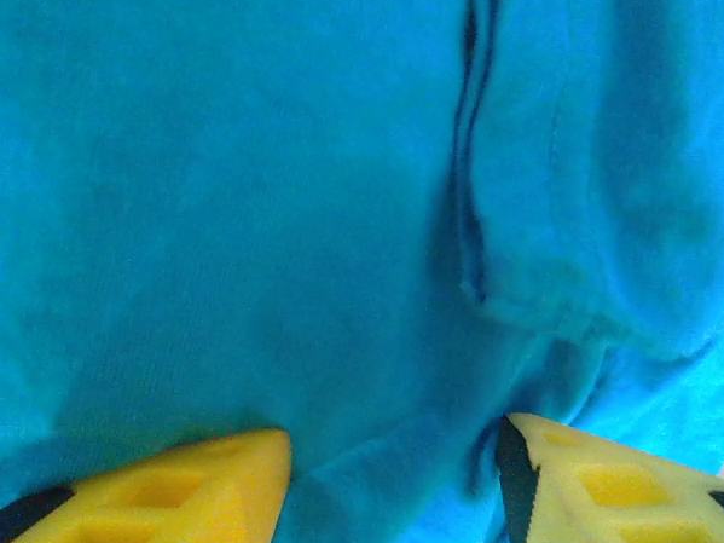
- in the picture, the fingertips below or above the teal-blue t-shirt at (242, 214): below
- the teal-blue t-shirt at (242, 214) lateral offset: left: 0.021 metres
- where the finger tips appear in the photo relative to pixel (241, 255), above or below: below
